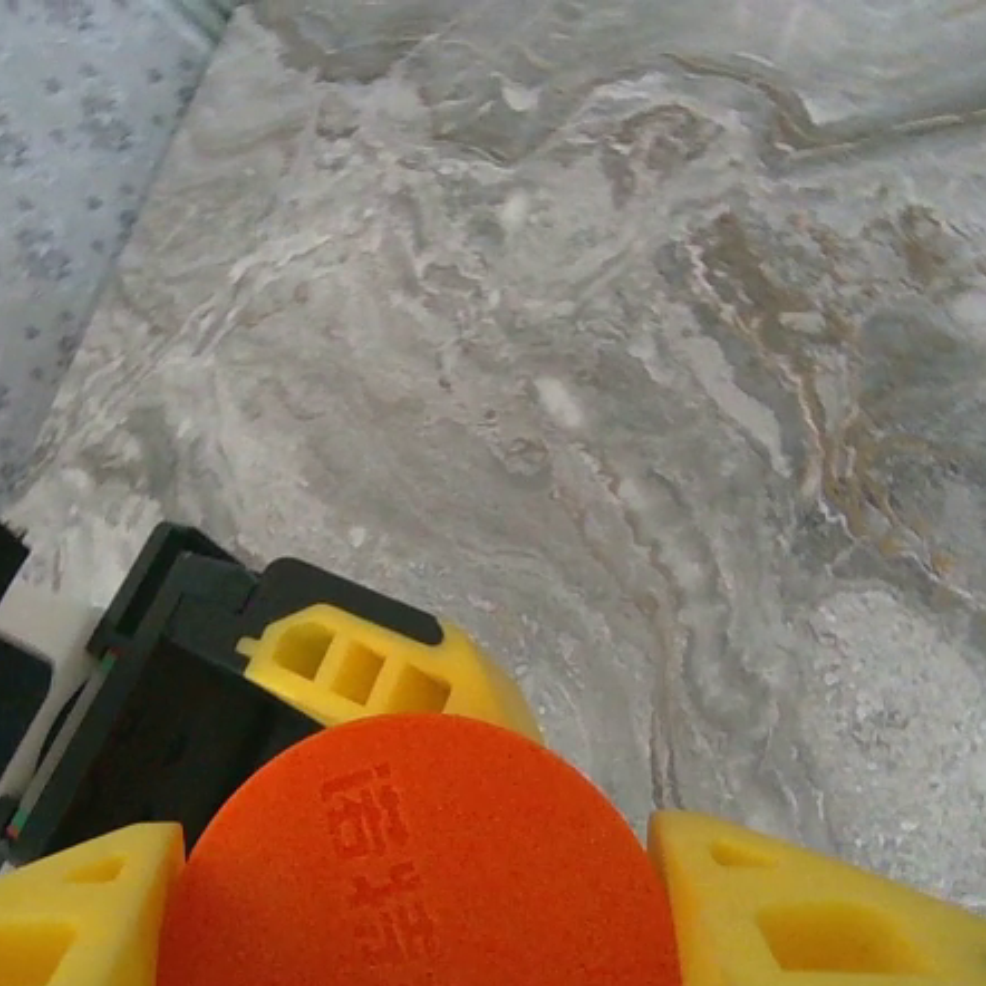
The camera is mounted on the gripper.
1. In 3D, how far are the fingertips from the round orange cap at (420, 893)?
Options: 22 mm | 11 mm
11 mm
